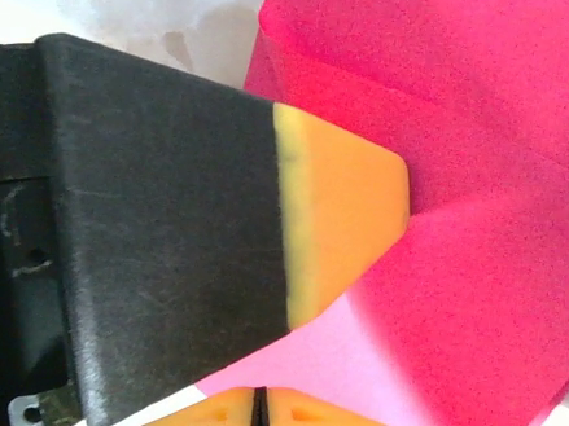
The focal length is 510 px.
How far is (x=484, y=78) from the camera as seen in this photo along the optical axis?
0.095 m

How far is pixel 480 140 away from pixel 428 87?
1.5 centimetres

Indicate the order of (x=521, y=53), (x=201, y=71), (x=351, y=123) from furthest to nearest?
(x=201, y=71), (x=351, y=123), (x=521, y=53)

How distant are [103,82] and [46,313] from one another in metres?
0.037

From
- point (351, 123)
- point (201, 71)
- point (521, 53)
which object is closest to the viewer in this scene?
point (521, 53)

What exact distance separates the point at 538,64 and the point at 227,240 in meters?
0.061

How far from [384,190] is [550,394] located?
0.163 ft

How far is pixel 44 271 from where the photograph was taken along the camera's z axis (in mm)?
75

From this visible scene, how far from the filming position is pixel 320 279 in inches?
3.17

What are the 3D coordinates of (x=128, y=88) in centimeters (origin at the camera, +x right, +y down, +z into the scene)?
(-2.2, -1.7, 7.0)

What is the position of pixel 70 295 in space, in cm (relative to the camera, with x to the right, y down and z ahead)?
(-3.1, 1.2, 7.1)

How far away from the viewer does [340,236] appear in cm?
8.5

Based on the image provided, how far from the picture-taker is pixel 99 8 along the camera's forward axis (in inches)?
6.50

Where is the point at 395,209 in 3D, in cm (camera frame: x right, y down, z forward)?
(2.2, -0.1, 10.1)

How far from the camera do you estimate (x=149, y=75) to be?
0.230 ft

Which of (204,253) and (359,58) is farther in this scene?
(359,58)

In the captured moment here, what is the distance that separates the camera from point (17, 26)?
0.664ft

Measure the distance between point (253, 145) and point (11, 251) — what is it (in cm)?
4.0

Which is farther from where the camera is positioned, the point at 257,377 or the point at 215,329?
the point at 257,377

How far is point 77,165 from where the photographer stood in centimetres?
6.9

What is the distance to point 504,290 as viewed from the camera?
99 mm

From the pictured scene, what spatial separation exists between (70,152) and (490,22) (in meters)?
0.075

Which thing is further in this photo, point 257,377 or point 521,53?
point 257,377
